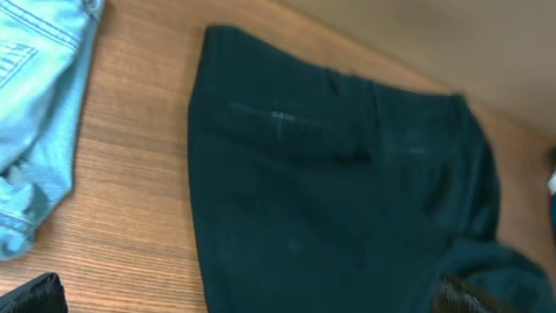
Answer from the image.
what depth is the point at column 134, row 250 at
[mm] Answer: 305
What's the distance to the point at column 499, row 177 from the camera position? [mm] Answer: 629
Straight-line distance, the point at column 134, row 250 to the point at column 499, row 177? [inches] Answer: 22.5
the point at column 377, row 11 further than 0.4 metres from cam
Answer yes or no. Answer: yes
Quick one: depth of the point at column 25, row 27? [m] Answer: 0.278
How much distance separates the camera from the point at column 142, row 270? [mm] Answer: 304
